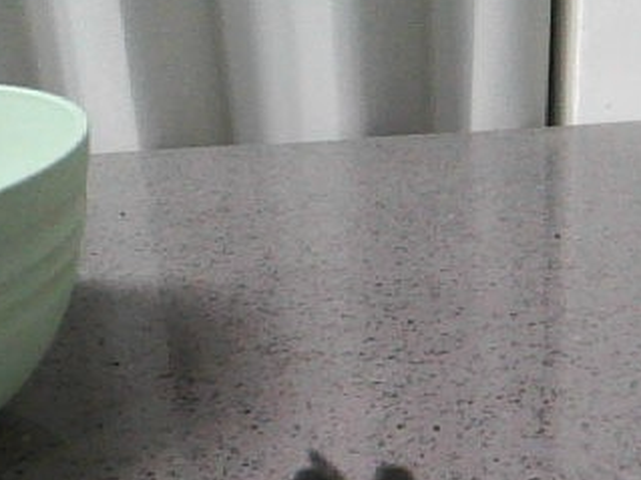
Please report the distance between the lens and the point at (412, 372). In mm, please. 344
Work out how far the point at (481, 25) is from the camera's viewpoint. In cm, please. 62
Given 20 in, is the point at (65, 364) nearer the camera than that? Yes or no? yes
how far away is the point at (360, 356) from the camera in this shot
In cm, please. 36
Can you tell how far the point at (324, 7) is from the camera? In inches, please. 25
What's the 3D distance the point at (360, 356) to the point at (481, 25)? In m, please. 0.33
